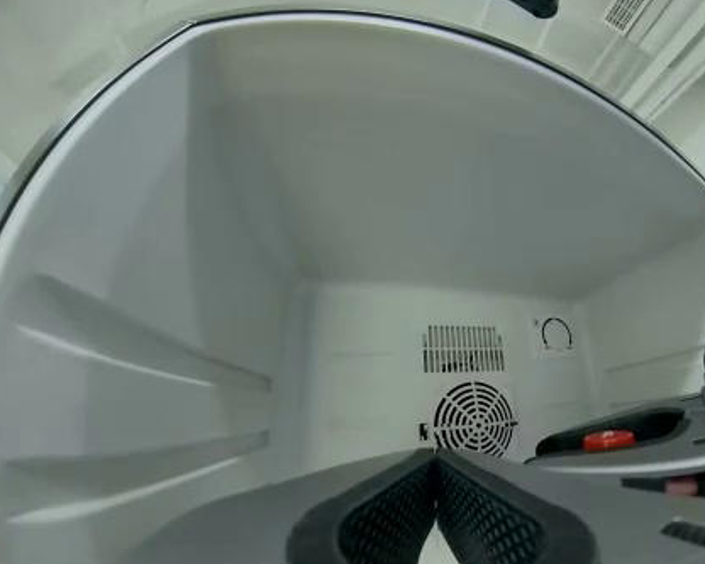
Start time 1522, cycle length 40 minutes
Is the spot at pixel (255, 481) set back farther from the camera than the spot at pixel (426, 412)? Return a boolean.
false
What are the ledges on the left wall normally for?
Supporting shelves
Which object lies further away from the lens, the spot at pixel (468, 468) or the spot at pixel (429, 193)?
the spot at pixel (429, 193)
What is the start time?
The start time is 1522.
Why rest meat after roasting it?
To keep it juicy
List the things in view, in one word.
Grilles
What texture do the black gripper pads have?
A bumpy, grid-like texture
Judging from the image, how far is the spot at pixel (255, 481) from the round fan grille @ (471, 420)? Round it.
about 0.19 metres
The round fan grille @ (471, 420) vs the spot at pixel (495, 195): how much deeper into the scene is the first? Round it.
about 0.05 metres
